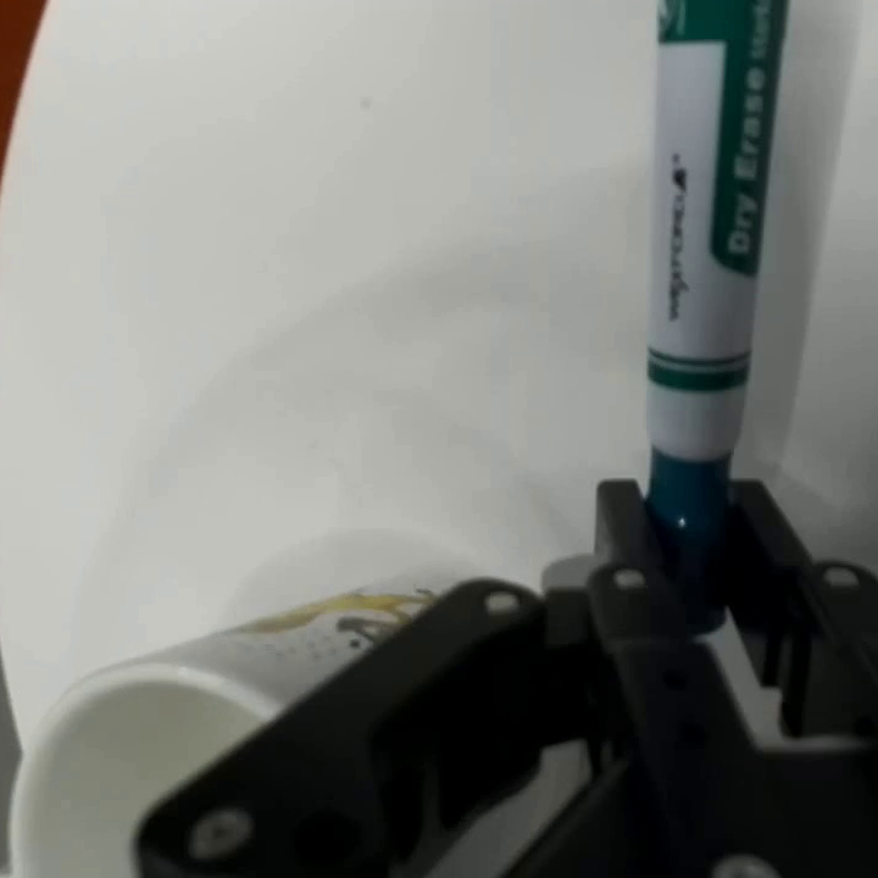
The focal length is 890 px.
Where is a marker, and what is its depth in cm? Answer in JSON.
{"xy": [718, 59], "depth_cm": 12.1}
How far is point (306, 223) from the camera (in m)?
0.216
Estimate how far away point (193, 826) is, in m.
0.083
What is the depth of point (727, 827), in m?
0.074
